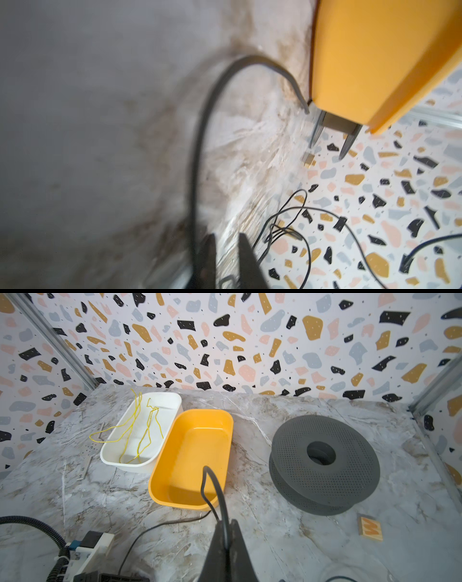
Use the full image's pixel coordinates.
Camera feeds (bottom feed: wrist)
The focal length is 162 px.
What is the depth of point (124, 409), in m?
0.595
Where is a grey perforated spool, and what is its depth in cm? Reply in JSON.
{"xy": [350, 468], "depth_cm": 31.0}
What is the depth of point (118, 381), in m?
0.707
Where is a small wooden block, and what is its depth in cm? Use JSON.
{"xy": [370, 527], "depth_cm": 29.5}
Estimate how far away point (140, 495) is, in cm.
39.8
